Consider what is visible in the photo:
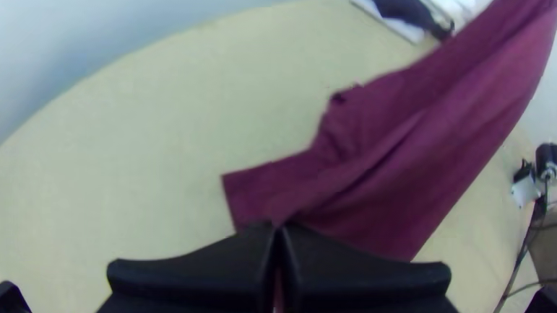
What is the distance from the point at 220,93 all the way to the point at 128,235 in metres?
0.236

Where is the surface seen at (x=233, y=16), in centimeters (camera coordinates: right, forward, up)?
(-9.3, 45.9, 29.3)

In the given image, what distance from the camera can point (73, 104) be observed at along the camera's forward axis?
318mm

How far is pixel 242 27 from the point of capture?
44.3cm

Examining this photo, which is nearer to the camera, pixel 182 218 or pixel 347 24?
pixel 182 218

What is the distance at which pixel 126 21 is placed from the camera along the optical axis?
417 mm

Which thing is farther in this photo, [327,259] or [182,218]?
[182,218]

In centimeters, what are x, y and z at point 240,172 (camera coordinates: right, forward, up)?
(-4.6, 29.5, -1.9)

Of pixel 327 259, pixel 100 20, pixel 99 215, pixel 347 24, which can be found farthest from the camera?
pixel 347 24

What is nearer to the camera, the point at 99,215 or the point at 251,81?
the point at 99,215

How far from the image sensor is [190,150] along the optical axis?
30.7 centimetres

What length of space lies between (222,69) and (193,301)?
387 millimetres

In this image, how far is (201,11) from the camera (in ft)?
1.723

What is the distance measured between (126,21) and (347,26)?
495 mm

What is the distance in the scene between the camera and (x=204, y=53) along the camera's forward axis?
39.5cm

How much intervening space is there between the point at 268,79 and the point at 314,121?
4.01 inches

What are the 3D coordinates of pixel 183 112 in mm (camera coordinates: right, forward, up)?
(-134, 333, 63)

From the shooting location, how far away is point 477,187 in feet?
1.110

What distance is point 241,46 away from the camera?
1.354 ft

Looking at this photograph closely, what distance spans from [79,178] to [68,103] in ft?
0.548

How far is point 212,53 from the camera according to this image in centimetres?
39.6

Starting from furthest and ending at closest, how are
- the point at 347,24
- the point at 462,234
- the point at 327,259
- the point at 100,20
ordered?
the point at 347,24
the point at 100,20
the point at 462,234
the point at 327,259

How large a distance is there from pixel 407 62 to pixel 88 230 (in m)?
0.641
